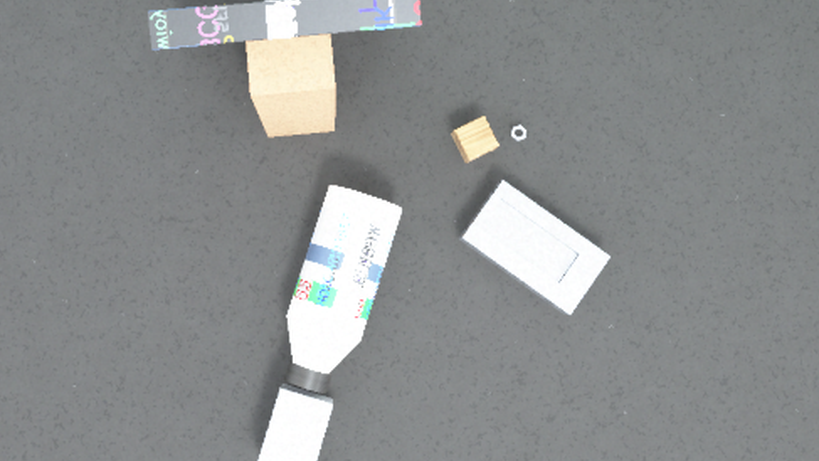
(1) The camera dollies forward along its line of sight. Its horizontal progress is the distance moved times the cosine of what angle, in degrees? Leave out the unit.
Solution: 85
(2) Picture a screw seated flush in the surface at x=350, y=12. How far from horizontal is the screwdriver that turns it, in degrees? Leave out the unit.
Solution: 77
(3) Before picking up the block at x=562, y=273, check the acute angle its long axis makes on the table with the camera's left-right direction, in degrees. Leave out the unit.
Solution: 35
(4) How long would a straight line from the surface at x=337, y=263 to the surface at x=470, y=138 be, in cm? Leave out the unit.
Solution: 12.8
